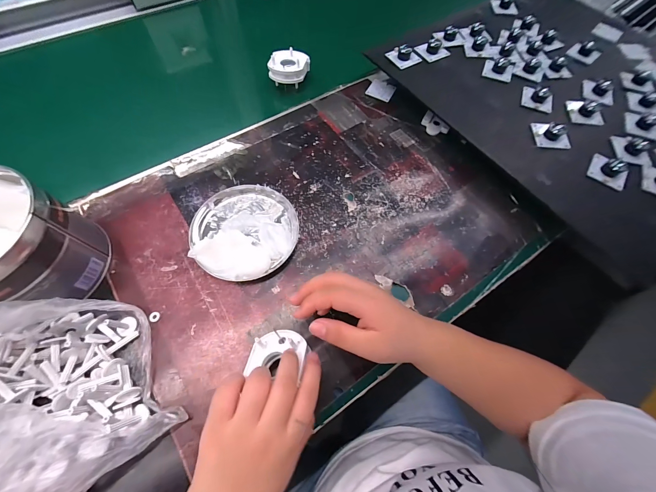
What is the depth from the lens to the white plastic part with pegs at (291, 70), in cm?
46.2
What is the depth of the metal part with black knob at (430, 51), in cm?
44.9
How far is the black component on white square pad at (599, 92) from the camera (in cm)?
41.9
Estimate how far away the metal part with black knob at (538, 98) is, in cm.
40.7
